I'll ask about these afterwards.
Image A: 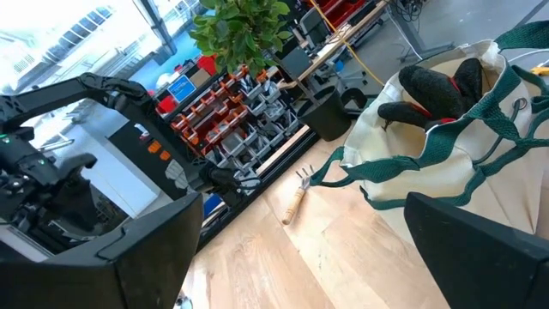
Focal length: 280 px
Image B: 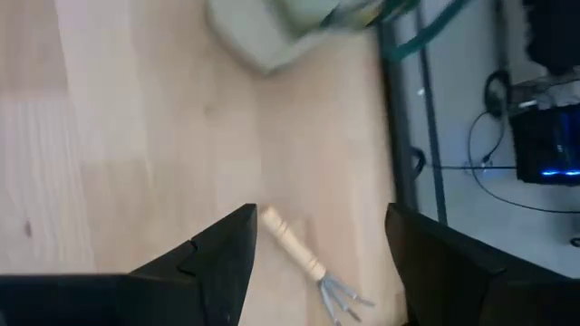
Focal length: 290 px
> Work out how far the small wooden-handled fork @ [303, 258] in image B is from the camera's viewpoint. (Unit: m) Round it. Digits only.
0.3
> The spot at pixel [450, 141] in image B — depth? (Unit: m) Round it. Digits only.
1.7
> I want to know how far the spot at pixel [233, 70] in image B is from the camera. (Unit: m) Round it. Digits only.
0.3
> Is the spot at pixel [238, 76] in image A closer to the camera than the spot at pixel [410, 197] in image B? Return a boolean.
false
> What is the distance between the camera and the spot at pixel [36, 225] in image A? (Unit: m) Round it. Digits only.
0.5
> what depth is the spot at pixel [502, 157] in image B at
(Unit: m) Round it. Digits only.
1.9
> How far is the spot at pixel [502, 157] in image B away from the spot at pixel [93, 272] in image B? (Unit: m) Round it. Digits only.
2.2
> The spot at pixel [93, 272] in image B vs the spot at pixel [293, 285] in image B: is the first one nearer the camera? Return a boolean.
true
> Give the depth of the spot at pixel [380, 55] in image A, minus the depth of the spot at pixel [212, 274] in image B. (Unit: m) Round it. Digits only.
3.6
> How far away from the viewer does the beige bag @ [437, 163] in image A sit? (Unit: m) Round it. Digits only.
0.2
